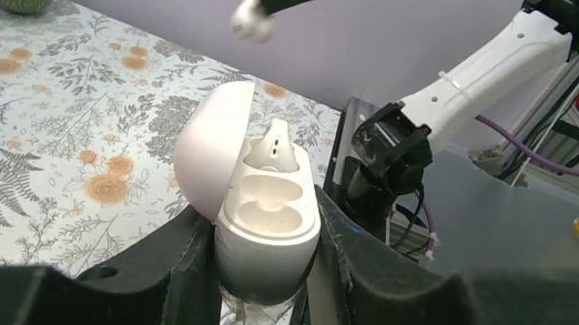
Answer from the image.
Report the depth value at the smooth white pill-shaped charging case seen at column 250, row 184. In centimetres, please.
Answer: 10.9
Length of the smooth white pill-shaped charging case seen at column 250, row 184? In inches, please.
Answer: 2.3
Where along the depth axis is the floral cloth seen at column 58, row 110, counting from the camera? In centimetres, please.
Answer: 55.8
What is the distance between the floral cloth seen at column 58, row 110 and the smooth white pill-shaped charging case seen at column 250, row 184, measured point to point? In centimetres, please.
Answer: 52.5
